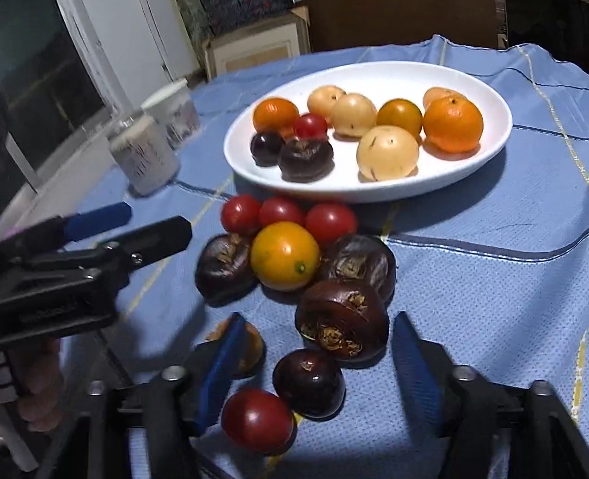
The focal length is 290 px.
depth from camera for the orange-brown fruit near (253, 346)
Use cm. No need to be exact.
13
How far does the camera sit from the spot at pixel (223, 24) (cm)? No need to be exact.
126
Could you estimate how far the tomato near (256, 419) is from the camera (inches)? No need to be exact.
4
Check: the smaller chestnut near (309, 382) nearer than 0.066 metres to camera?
Nope
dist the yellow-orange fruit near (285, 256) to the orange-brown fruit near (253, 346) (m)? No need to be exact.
0.05
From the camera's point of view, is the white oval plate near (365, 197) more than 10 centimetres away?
Yep
